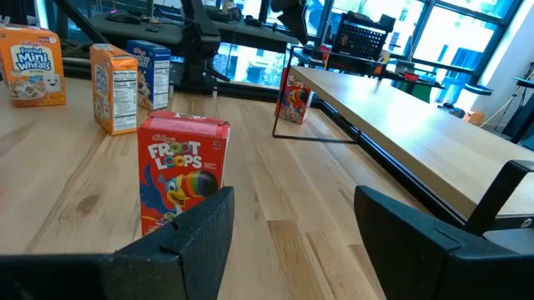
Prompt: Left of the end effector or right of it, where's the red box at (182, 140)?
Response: Left.

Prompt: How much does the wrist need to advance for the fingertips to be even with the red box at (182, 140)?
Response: 12.0 cm.

